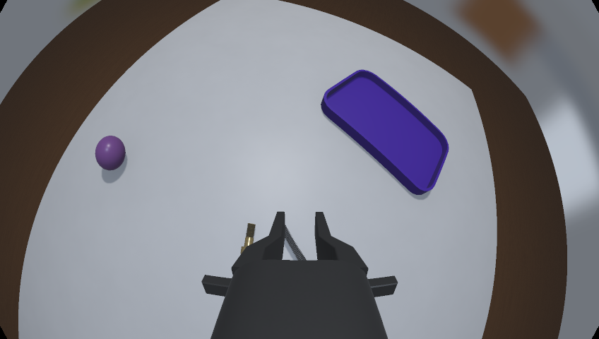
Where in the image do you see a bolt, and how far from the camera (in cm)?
(293, 246), 18.1 cm

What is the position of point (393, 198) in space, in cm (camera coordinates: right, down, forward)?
(11.1, 3.4, 23.0)

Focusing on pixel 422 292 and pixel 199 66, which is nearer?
pixel 422 292

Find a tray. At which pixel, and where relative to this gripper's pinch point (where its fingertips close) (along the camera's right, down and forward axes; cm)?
(388, 128), offset (12.2, -9.4, 12.2)

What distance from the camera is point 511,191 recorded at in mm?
1159

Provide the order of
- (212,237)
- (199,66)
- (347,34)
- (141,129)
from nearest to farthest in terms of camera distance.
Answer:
(212,237), (141,129), (199,66), (347,34)

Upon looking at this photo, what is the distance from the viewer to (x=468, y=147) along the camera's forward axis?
0.301m

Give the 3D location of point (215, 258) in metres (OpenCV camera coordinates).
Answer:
(-0.078, 0.083, 0.172)

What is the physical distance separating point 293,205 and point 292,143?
0.237ft

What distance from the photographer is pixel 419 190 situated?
0.740 feet

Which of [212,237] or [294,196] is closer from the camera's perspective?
[212,237]

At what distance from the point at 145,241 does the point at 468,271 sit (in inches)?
15.78

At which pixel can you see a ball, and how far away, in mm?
(110,152), 159 mm

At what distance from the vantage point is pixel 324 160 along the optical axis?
0.767ft

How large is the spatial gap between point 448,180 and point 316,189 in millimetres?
206

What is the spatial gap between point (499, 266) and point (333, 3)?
2.869 metres

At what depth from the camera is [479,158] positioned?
297 mm

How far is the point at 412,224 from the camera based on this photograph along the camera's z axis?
0.219 metres

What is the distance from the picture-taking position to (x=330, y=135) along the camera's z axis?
250 millimetres

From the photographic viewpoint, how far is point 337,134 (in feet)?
0.827
